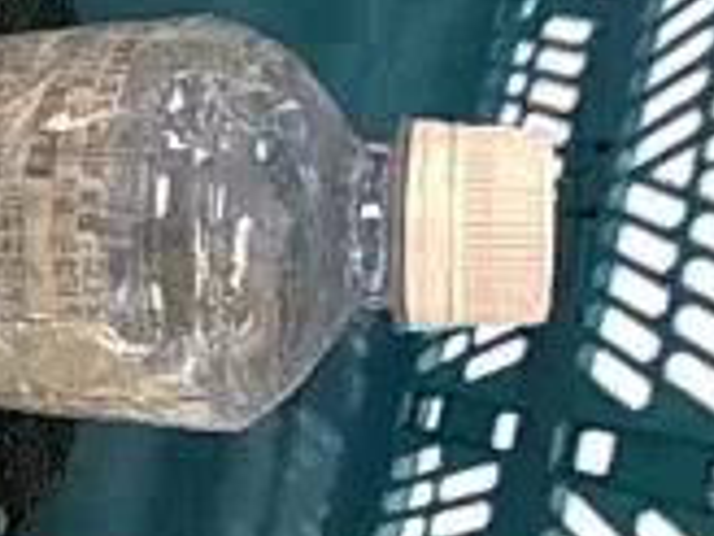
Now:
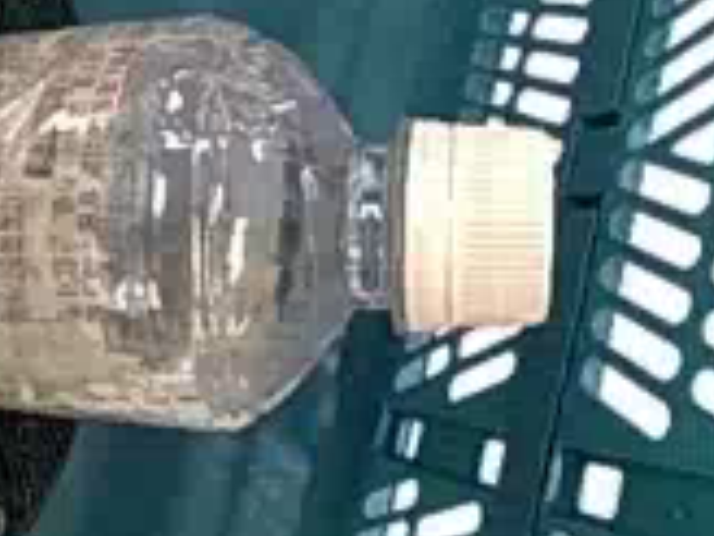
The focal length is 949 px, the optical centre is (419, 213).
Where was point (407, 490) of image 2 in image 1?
[430, 456]
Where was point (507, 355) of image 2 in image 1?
[516, 341]
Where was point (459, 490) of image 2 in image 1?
[476, 454]
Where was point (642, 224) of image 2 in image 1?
[627, 235]
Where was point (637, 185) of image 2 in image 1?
[624, 202]
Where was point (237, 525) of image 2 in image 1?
[283, 487]
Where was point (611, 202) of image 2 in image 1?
[604, 216]
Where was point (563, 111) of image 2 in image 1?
[564, 135]
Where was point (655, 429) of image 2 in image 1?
[638, 401]
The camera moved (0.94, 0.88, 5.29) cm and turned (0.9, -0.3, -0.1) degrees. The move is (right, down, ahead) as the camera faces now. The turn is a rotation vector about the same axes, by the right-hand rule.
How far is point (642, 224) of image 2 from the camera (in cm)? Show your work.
Same point in image 1: (627, 235)
Lens distortion: small
Without the rotation = (627, 235) rotated by (-0.9, 0.3, 0.1) degrees = (632, 250)
Shift in y = 250 - 224 = 26 px
Pixels from centre = 250 - 213 = 37 px
Depth = (focal length × move down - pixels from centre × move ahead) / shift = (949 × 0.88 - 37 × 5.29) / 26 = (835.12 - 195.73) / 26 = 639.39 / 26 = 24.6 cm
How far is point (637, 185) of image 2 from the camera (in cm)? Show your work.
Same point in image 1: (624, 202)
Lens distortion: small
Without the rotation = (624, 202) rotated by (-0.9, 0.3, 0.1) degrees = (629, 217)
Shift in y = 217 - 185 = 32 px
Pixels from centre = 217 - 213 = 4 px
Depth = (focal length × move down - pixels from centre × move ahead) / shift = (949 × 0.88 - 4 × 5.29) / 32 = (835.12 - 21.16) / 32 = 813.96 / 32 = 25.4 cm
